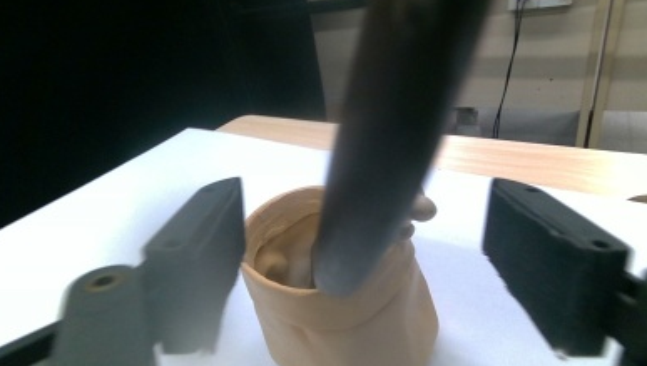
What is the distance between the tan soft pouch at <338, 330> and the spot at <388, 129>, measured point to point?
0.096 m.
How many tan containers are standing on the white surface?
There is one tan container on the white surface.
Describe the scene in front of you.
A tan, open-topped container that looks soft stands on a white surface between the two dark jaws of your gripper. A blurry dark grey rod-like object comes down from the top of the view in front of the container's opening. Behind it are a light wood-coloured edge, a pale wall with a dark cable, and a black area on the left.
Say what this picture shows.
It shows a tan open-topped container on a white surface between dark gripper jaws, with a blurry dark grey rod-like object in front of it.
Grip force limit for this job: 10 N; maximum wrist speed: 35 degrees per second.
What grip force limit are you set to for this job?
The grip force limit is 10 N.
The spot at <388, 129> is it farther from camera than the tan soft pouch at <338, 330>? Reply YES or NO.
NO.
